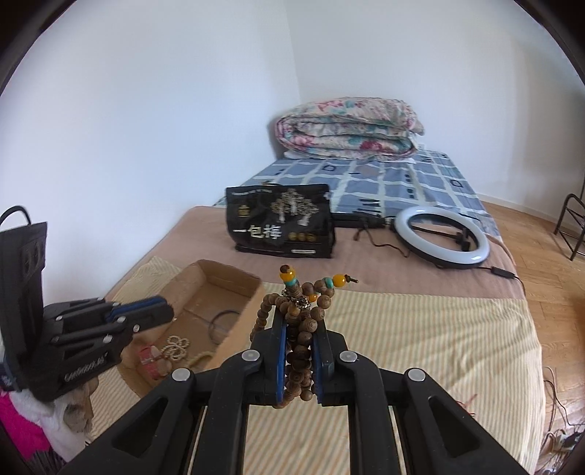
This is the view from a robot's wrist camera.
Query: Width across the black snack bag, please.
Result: 6 inches
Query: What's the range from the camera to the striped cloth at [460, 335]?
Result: 10 inches
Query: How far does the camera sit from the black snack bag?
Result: 18 inches
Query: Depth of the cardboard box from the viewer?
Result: 17 inches
